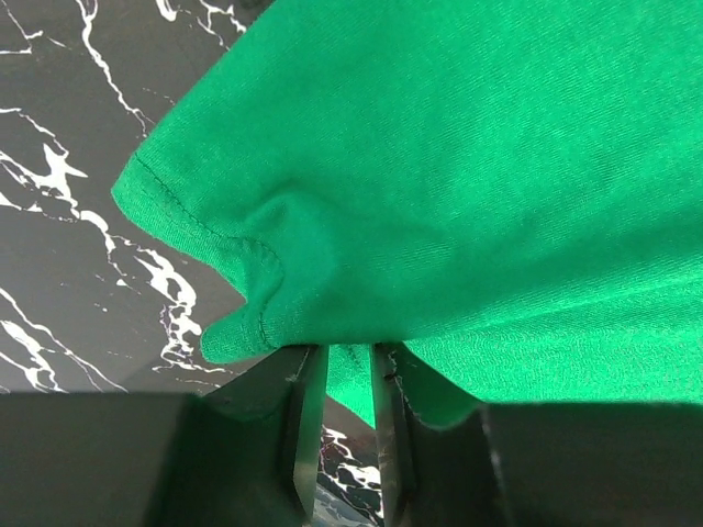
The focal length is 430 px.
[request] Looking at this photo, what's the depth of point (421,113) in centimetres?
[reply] The camera is 10.4 centimeters from point (421,113).
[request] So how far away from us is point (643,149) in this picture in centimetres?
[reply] The depth is 10.0 centimeters.
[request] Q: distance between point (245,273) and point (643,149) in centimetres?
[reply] Somewhere around 11.2 centimeters.
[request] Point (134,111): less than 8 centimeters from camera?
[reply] No
